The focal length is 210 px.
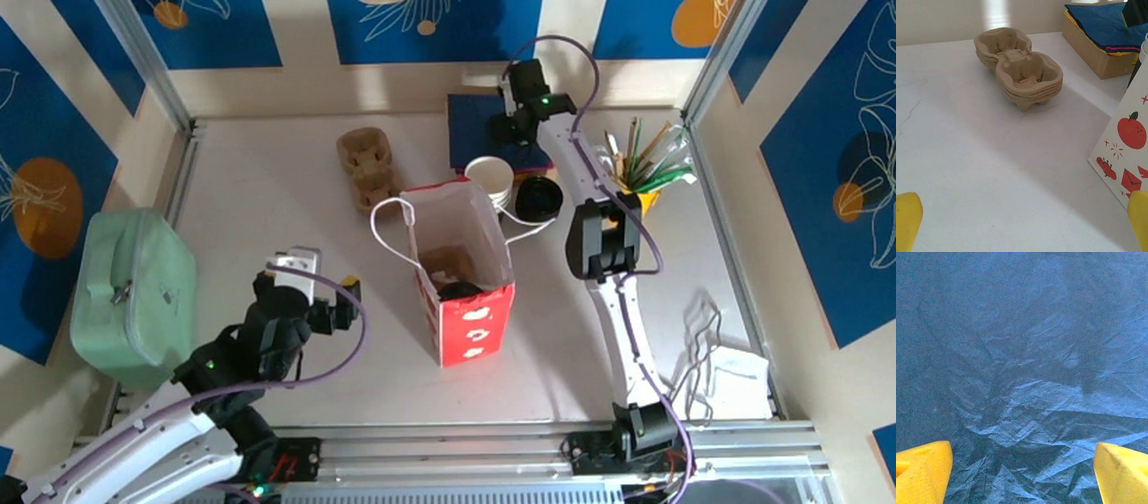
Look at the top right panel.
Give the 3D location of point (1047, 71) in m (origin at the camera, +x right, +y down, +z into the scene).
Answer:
(0.045, -0.097, 0.369)

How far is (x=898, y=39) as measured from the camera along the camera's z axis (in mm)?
542

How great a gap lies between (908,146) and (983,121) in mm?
130

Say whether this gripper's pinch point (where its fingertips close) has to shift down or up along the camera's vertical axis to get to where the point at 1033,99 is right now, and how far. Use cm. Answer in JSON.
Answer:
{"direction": "up", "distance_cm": 7.7}

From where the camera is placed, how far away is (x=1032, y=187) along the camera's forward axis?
0.294 metres

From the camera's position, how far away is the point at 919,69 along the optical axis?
0.468 metres

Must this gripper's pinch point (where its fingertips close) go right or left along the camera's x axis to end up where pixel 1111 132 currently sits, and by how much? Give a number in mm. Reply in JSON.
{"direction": "right", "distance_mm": 107}

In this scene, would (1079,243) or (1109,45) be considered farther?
(1109,45)

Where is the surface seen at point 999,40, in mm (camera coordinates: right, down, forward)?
(-48, -185, 446)

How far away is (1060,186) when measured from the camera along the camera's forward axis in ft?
0.970

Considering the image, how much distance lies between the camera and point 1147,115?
0.633 feet

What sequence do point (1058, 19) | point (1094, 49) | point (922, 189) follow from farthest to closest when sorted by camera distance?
point (1058, 19)
point (1094, 49)
point (922, 189)

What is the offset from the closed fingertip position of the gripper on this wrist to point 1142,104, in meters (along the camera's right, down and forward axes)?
(0.113, -0.055, 0.101)

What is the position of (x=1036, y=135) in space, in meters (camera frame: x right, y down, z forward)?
(0.024, 0.016, 0.352)

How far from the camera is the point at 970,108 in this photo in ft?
1.279

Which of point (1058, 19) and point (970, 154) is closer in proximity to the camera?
point (970, 154)

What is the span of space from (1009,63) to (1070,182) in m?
0.231

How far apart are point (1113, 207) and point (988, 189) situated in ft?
0.567

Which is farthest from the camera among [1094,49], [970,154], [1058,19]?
[1058,19]

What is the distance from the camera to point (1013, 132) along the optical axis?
1.163 feet

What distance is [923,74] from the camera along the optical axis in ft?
1.493

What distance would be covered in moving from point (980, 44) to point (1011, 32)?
8.1cm

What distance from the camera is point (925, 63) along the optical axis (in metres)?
0.483

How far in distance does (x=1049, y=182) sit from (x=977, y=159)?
11.5cm

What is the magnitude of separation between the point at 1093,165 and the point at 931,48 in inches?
18.80

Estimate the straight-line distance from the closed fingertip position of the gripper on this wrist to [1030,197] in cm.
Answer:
20.2
